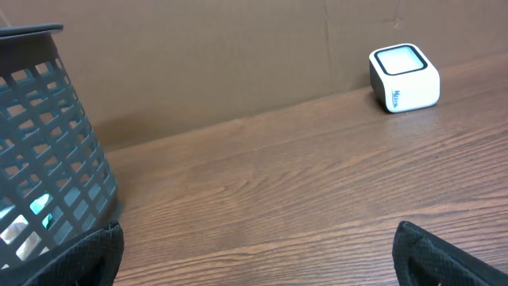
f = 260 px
* **Euclidean distance to the grey slatted basket at x=57, y=178 from fingertips (millimeters):** 296
